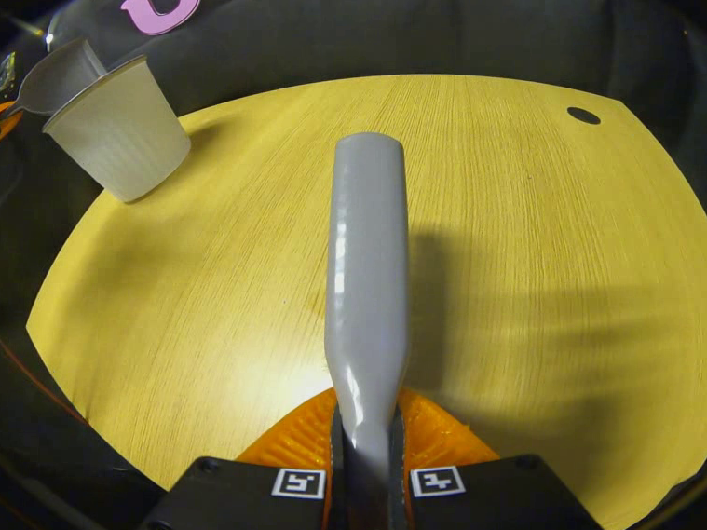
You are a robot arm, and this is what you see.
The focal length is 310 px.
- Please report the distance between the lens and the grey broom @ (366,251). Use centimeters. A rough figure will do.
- The depth is 11 centimeters.
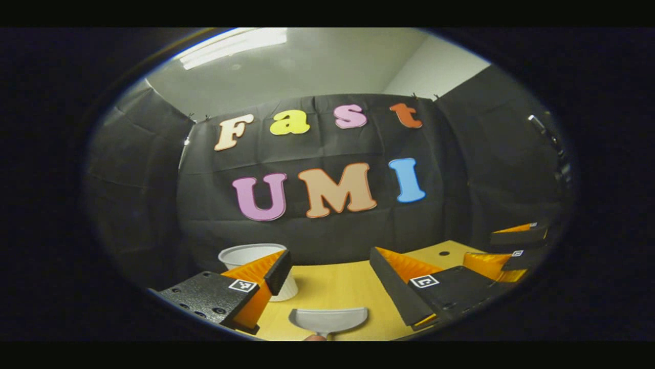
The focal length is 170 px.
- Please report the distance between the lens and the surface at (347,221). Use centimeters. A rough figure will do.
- The depth is 67 centimeters.
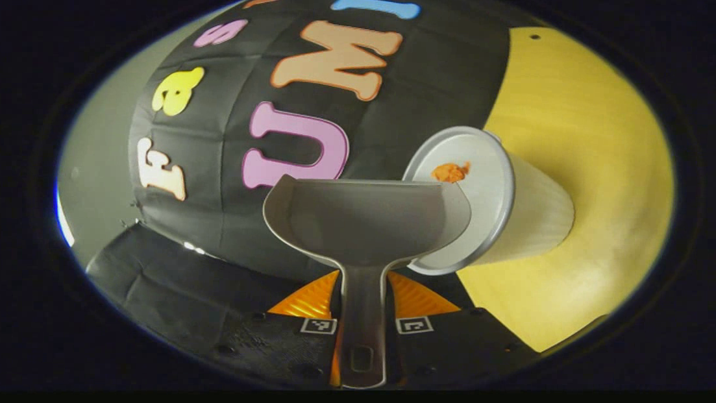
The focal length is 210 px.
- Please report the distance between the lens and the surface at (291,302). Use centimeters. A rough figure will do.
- The depth is 9 centimeters.
